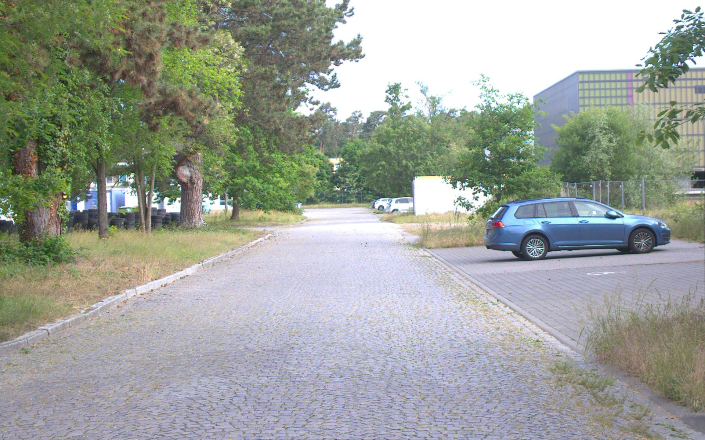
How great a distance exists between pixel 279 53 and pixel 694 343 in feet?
124

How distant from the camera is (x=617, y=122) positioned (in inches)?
3039

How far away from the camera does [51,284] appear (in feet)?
66.6

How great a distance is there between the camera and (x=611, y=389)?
10128 millimetres

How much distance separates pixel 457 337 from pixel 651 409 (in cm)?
507

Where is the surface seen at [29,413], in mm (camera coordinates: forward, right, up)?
(9519, -2427, -1492)

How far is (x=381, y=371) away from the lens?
443 inches

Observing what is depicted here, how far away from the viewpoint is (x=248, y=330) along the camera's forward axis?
15.2 metres

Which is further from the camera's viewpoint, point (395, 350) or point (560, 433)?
point (395, 350)

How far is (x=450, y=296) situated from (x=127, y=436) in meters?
12.4

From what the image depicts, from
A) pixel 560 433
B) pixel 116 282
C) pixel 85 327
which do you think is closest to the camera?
pixel 560 433

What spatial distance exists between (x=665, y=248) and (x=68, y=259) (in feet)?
51.2

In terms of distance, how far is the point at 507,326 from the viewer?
52.0ft

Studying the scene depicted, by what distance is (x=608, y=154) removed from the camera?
253 feet

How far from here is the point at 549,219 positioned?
99.9 feet

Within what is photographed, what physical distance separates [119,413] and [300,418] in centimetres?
144

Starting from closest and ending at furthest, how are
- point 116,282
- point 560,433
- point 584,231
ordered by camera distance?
point 560,433
point 116,282
point 584,231

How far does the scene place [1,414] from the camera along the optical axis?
9.58m

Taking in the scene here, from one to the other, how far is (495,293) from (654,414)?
12.7 m

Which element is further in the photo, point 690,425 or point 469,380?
point 469,380

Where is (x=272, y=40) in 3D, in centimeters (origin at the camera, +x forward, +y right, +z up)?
(4466, -277, 618)

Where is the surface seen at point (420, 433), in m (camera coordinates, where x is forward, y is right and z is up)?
(8.28, 0.47, -1.43)

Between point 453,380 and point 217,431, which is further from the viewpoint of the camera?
point 453,380
